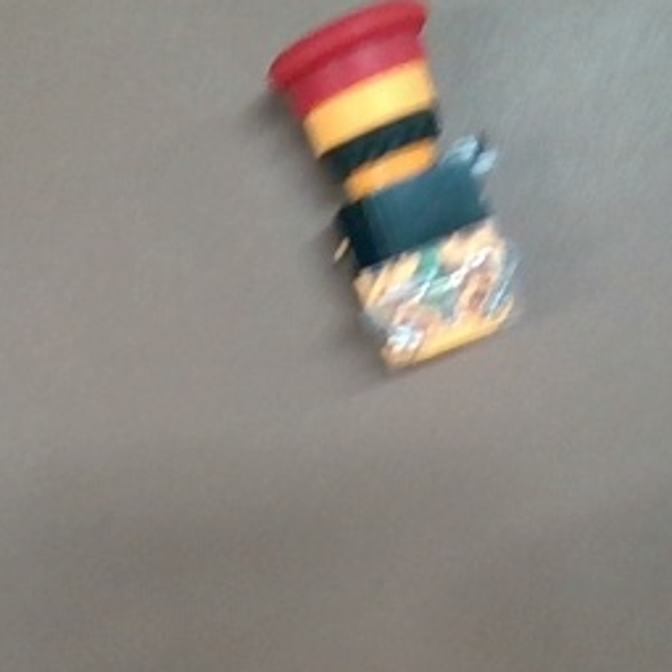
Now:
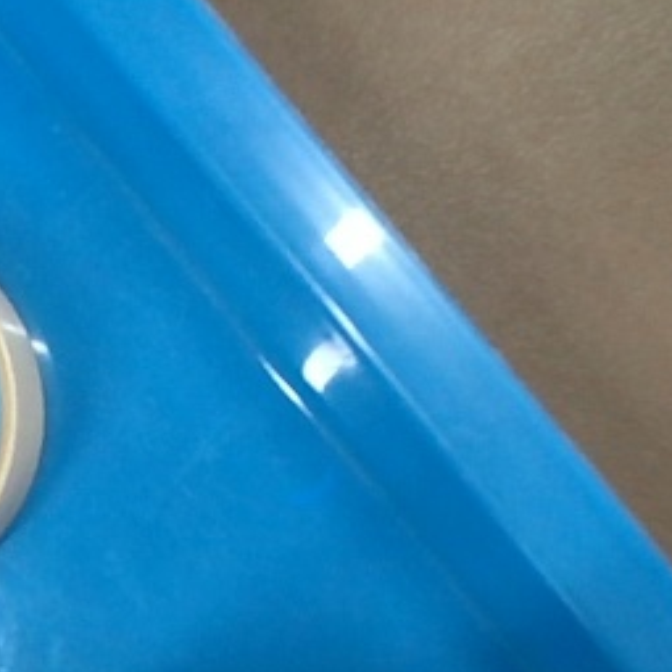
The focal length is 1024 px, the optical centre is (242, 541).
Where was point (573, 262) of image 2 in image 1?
out of view
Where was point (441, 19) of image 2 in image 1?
out of view
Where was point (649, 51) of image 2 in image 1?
out of view
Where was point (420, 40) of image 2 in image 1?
out of view
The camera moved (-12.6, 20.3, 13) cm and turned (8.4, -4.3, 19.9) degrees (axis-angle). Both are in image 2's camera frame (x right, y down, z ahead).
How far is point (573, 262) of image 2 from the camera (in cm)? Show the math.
Same point in image 1: out of view, so can't triangulate
Depth ≈ 16.7 cm
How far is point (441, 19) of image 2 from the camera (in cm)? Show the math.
Same point in image 1: out of view, so can't triangulate
Depth ≈ 16.6 cm
